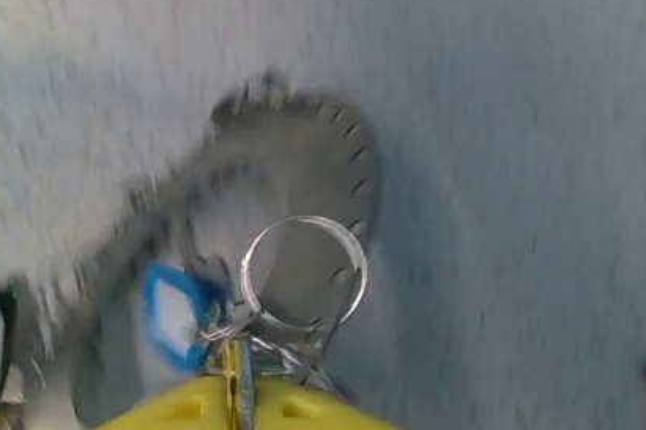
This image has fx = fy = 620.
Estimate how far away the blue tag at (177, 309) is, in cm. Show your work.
Actual span: about 3.2 cm
Endpoints: (169, 362), (184, 272)
Apparent span = sqrt((184 - 169)^2 + (362 - 272)^2) = 91 px
Depth = focal length * actual span / apparent span = 620 * 3.2 / 91 = 21.8 cm
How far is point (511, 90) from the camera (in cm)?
29.7
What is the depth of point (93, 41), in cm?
27.8
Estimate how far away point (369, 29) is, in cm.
30.3
